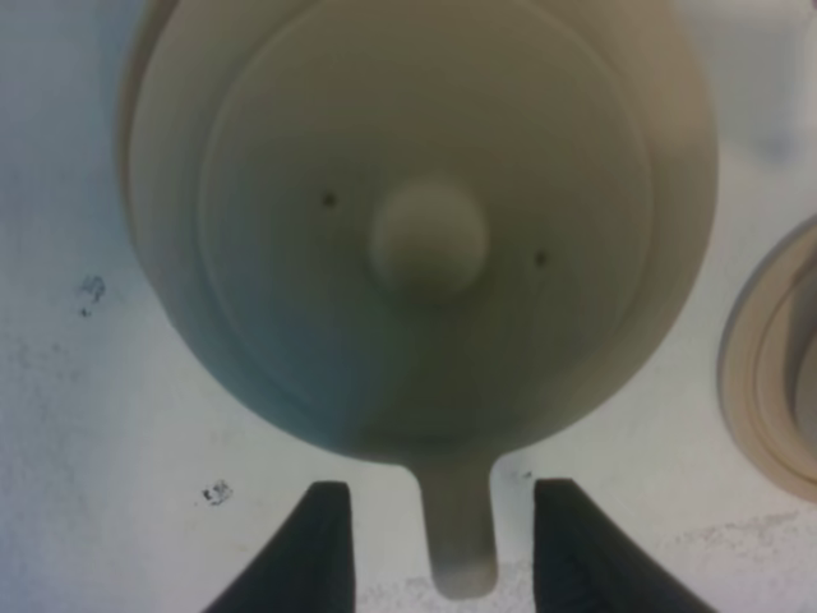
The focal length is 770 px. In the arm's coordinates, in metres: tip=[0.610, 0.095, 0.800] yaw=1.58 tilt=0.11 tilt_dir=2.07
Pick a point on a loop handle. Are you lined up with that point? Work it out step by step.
Loop handle: at (457, 543)
Going straight down, the gripper lands at: (436, 500)
Offset right in the picture ~ 0.002 m
Offset up in the picture ~ -0.004 m
Picture right, in the arm's axes = (cos(yaw), sin(yaw)) = (cos(1.58), sin(1.58)) = (-0.009, 1.000)
Picture up, in the arm's axes = (-sin(yaw), cos(yaw)) = (-1.000, -0.009)
Move = offset right * picture right + offset up * picture up = 0.002 * (-0.009, 1.000) + (-0.004) * (-1.000, -0.009) = (0.004, 0.002) m
Target = tip + move = (0.610, 0.095) + (0.004, 0.002) = (0.614, 0.097) m
Distance to move = sqrt(0.004**2 + 0.002**2) = 0.004 m
Lined up (within 0.02 m)? 0.004 < 0.02, so yes
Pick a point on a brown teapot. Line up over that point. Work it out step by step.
Brown teapot: at (428, 243)
Going straight down, the gripper lands at: (436, 500)
Offset right in the picture ~ -0.004 m
Offset up in the picture ~ 0.046 m
Picture right, in the arm's axes = (cos(yaw), sin(yaw)) = (cos(1.58), sin(1.58)) = (-0.009, 1.000)
Picture up, in the arm's axes = (-sin(yaw), cos(yaw)) = (-1.000, -0.009)
Move = offset right * picture right + offset up * picture up = -0.004 * (-0.009, 1.000) + 0.046 * (-1.000, -0.009) = (-0.046, -0.004) m
Target = tip + move = (0.610, 0.095) + (-0.046, -0.004) = (0.564, 0.091) m
Distance to move = sqrt((-0.046)**2 + (-0.004)**2) = 0.046 m
Already lined up (within 0.02 m)? 0.046 >= 0.02, so no
